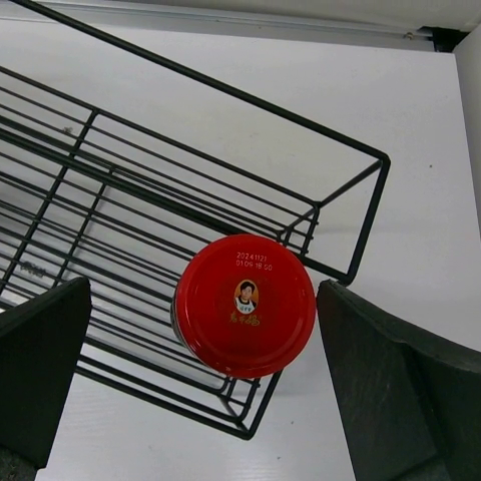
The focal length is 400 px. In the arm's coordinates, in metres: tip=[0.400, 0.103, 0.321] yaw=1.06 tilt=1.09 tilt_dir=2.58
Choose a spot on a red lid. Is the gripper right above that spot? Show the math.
Red lid: pixel (245, 298)
Spot straight below the gripper: (198, 294)
Offset right in the picture ≈ 0.022 m
Offset up in the picture ≈ -0.002 m
Picture right, in the arm's axes = (cos(yaw), sin(yaw)) = (cos(1.06), sin(1.06)) = (0.489, 0.872)
Picture up, in the arm's axes = (-sin(yaw), cos(yaw)) = (-0.872, 0.489)
Move = offset right × picture right + offset up × picture up = 0.022 × (0.489, 0.872) + (-0.002) × (-0.872, 0.489) = (0.013, 0.018) m
New position = tip + move = (0.400, 0.103) + (0.013, 0.018) = (0.413, 0.121) m
Length of the move = √(0.013² + 0.018²) = 0.022 m
Lined up (within 0.02 m)? 0.022 ≥ 0.02, so no
